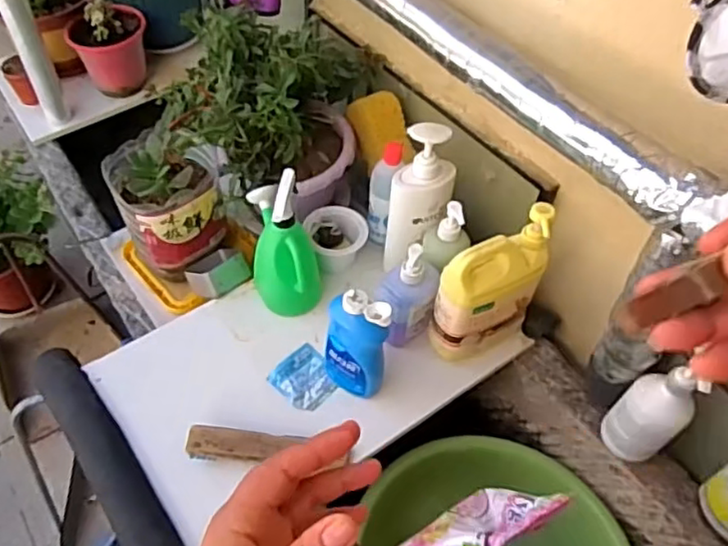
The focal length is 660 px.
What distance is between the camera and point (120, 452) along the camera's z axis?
833 millimetres

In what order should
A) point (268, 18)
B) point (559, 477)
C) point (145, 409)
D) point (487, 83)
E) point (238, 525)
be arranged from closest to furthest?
point (238, 525)
point (487, 83)
point (145, 409)
point (559, 477)
point (268, 18)

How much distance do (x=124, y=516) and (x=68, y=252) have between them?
1095 millimetres

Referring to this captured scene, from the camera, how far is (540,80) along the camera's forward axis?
78.2 cm

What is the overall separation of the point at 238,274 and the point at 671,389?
63.2 centimetres

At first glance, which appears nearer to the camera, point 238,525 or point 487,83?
point 238,525

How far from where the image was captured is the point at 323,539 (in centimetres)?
31.8

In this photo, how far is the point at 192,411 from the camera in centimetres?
88.8

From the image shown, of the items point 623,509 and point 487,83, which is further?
point 623,509

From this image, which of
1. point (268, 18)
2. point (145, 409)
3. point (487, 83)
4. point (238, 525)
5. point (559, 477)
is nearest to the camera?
point (238, 525)

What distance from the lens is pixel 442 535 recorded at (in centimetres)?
34.0

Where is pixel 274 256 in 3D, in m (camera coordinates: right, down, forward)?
(-0.135, -0.025, 0.955)

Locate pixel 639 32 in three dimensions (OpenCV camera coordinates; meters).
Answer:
(0.283, -0.251, 0.704)

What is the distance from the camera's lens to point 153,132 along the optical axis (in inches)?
41.30

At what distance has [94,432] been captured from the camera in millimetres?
843

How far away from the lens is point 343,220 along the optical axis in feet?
3.518

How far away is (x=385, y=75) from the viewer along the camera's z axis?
3.593ft

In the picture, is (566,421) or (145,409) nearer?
(145,409)

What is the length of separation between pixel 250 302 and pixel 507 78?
0.515 m

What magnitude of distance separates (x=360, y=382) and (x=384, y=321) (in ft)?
0.484

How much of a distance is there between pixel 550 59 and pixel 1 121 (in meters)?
2.066

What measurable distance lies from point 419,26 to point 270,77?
248 mm

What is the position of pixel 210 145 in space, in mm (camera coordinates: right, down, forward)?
(-244, -200, 1007)
